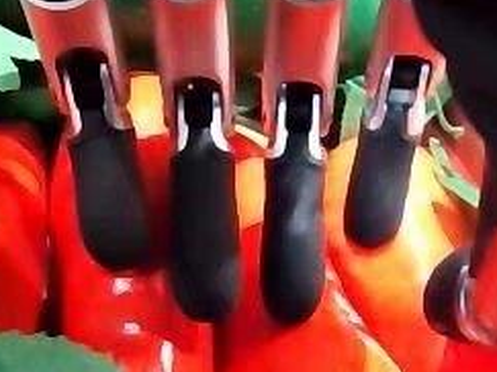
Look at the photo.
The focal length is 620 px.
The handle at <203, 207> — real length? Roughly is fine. 46 mm.
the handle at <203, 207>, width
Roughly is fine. 11 mm.
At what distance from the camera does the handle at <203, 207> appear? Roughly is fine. 115 mm.
